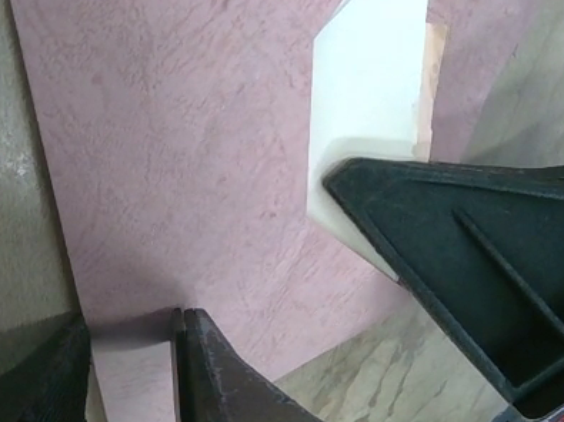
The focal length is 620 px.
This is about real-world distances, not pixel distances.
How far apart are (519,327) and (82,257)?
0.13 metres

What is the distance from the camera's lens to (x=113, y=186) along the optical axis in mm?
136

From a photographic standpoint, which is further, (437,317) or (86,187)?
(437,317)

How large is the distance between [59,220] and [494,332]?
0.13m

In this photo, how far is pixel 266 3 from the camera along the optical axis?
0.15 metres

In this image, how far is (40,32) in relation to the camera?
0.368 feet

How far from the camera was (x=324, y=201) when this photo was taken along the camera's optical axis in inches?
7.44

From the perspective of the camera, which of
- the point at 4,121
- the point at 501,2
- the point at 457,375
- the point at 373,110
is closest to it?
the point at 4,121

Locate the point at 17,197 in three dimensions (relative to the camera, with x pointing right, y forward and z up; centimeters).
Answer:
(-5.5, 12.0, 0.3)

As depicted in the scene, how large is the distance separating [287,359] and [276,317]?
0.076ft

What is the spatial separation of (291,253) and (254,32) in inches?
2.68

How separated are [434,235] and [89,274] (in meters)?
0.10

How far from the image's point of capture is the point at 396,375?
281 millimetres

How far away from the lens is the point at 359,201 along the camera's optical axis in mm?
185

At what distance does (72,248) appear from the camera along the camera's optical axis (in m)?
0.13

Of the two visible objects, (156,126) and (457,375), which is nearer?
(156,126)

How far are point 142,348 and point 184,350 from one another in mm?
44

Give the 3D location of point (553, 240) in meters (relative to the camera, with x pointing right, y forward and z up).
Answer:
(0.075, 0.189, -0.008)

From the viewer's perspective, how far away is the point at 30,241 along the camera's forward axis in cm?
12.6

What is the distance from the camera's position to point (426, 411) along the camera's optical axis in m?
0.32

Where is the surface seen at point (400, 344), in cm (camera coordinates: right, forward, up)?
(4.9, 27.2, -5.7)

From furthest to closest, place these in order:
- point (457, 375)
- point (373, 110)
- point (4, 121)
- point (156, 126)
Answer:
point (457, 375), point (373, 110), point (156, 126), point (4, 121)

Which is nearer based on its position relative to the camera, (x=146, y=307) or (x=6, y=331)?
(x=6, y=331)
